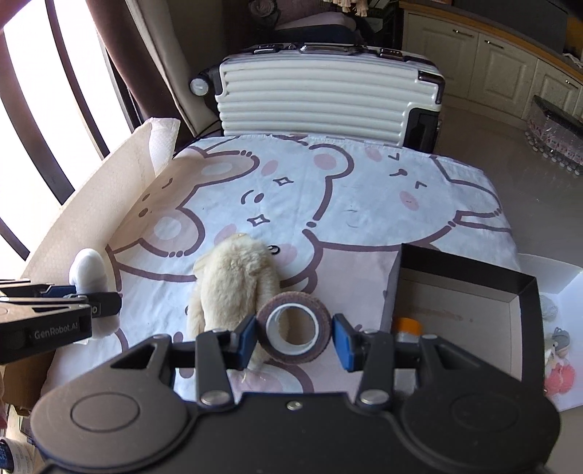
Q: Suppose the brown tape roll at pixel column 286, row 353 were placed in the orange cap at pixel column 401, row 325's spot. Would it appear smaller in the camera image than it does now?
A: Yes.
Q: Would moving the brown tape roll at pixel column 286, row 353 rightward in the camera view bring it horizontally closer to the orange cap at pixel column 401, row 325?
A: Yes.
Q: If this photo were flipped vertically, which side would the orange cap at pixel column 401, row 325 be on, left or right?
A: Right.
